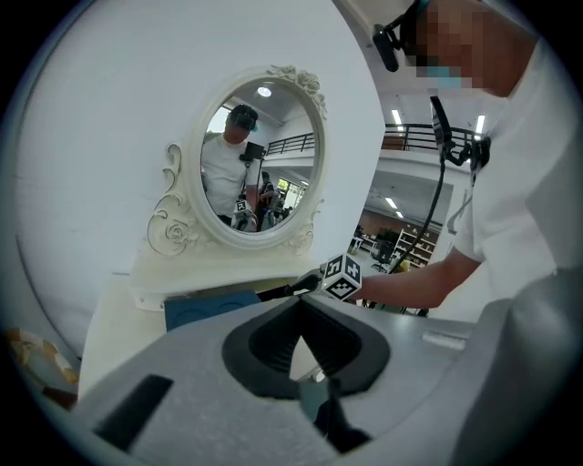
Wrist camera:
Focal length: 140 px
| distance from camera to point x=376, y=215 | 539.4 centimeters |
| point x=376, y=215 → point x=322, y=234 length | 571.0 centimeters |
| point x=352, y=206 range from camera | 102.4 centimeters |
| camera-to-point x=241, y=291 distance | 39.5 centimeters |
